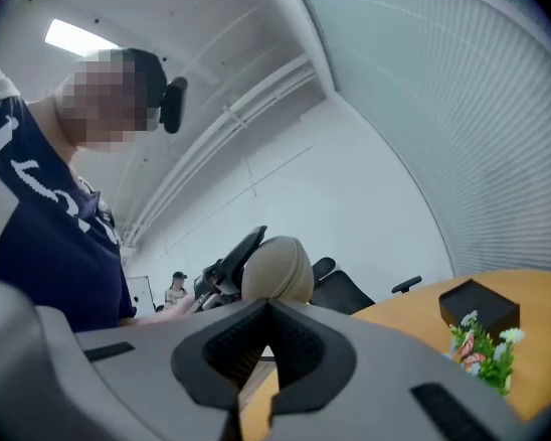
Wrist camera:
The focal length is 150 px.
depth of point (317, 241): 1.44m.
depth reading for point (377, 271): 1.13m.
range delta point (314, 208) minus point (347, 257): 0.21m.
